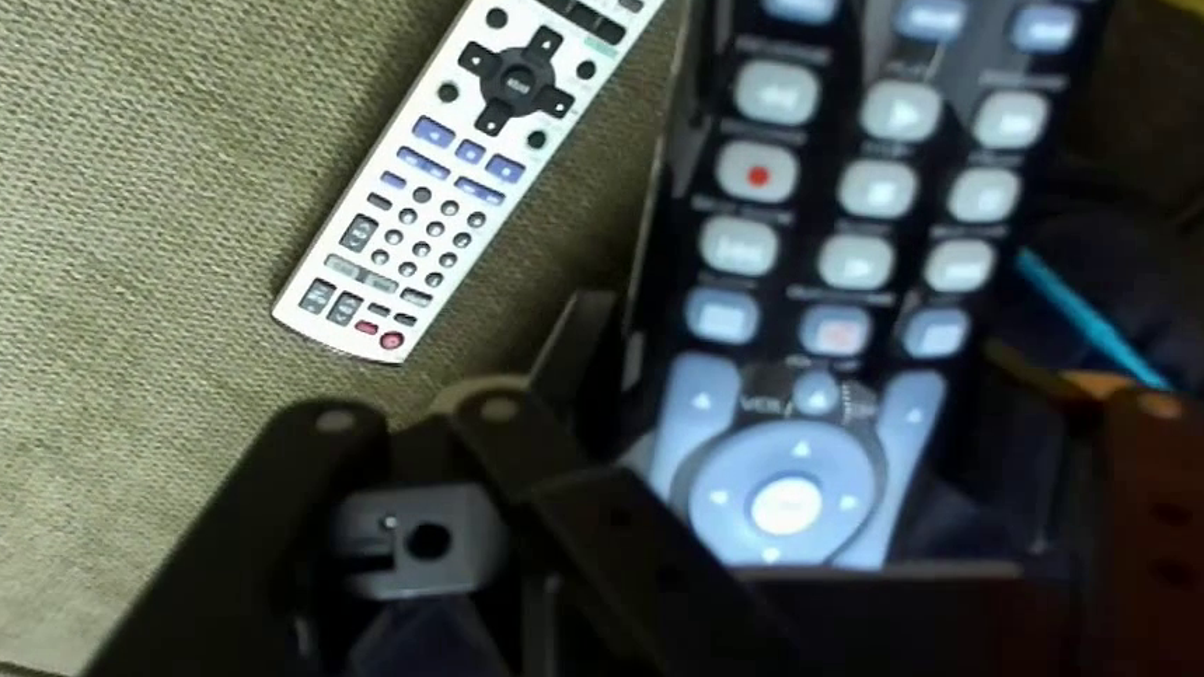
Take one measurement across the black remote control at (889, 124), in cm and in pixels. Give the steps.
Physical size ≈ 4.6 cm
Edges: (676, 80), (1047, 158)
Size in the image = √((1047 - 676)² + (158 - 80)²) = 379 px
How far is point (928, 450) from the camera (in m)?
0.143
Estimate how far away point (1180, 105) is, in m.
0.394
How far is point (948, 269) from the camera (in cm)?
13.1
